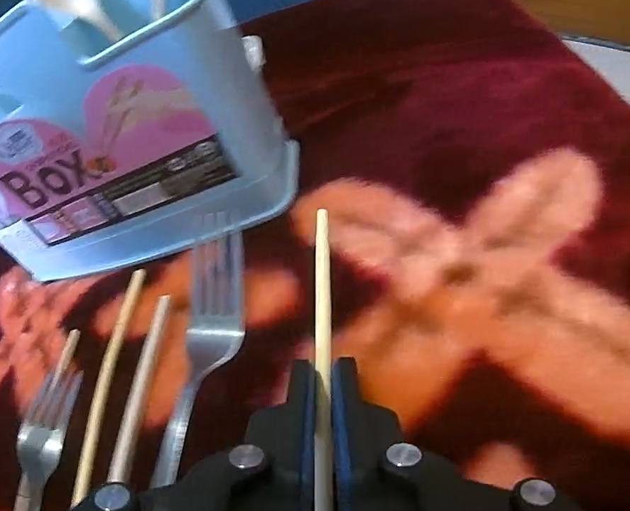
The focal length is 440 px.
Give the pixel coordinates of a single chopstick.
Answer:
[322, 294]

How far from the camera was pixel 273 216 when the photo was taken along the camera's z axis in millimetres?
206

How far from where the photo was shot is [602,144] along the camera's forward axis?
0.552ft

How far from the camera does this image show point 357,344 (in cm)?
14.4

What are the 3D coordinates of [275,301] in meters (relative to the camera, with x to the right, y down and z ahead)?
(-0.015, 0.018, 0.167)

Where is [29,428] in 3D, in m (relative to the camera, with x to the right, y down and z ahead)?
(-0.128, 0.077, 0.153)

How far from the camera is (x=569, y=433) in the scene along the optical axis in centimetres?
9.9

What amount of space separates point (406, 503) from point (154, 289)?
15.7 cm

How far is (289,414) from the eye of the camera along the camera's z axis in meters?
0.093

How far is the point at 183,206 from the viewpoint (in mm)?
197

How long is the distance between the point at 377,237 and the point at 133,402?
0.385 ft

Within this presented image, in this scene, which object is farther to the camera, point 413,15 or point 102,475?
point 413,15

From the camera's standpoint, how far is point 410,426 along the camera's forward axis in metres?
0.118

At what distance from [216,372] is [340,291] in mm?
55

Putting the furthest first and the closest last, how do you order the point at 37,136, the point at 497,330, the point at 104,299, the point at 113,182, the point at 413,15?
the point at 413,15 → the point at 104,299 → the point at 113,182 → the point at 37,136 → the point at 497,330

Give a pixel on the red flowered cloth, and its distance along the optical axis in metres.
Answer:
[567,110], 0.189 metres

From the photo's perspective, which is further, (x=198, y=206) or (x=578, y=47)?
(x=578, y=47)

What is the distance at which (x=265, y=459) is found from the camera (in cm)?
7.7

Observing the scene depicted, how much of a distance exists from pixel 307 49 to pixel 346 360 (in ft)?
0.901
